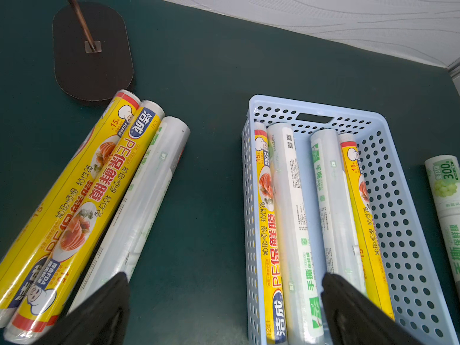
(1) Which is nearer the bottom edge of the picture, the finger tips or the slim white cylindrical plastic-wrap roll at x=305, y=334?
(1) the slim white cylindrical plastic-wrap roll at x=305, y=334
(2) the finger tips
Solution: 1
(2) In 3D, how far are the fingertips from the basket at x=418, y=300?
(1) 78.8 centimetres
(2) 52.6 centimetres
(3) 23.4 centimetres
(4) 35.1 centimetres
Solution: 4
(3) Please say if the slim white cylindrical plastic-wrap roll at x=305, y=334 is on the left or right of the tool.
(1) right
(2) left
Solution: 1
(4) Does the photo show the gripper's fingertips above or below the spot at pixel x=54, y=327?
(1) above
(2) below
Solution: 1
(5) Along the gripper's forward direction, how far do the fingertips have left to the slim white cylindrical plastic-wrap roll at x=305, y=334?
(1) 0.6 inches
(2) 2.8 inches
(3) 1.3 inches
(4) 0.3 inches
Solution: 2
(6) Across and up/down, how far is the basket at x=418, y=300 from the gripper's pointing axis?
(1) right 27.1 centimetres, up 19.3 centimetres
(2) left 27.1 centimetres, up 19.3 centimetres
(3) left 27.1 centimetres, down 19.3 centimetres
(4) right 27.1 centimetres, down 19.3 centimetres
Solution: 4
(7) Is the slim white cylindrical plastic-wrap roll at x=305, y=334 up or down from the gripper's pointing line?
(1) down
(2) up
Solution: 1
